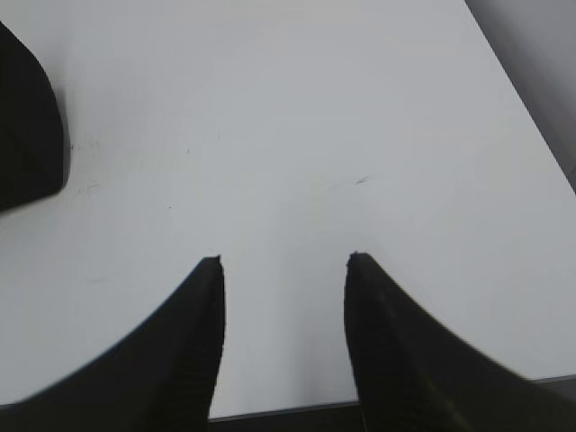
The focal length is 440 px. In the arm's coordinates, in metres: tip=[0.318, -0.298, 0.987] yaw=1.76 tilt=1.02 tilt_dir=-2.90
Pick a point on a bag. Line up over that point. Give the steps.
Bag: at (27, 126)
Where the gripper would land: (305, 410)
Offset right in the image ≈ -0.215 m
Offset up in the image ≈ 0.207 m
Image right, in the arm's axes = (cos(yaw), sin(yaw)) = (cos(1.76), sin(1.76)) = (-0.188, 0.982)
Image up, in the arm's axes = (-sin(yaw), cos(yaw)) = (-0.982, -0.188)
Move = offset right × image right + offset up × image up = -0.215 × (-0.188, 0.982) + 0.207 × (-0.982, -0.188) = (-0.163, -0.250) m
Goal = tip + move = (0.318, -0.298) + (-0.163, -0.250) = (0.155, -0.548) m
Distance to move = √((-0.163)² + (-0.250)²) = 0.298 m
Lined up already (within 0.02 m)? 0.298 ≥ 0.02, so no
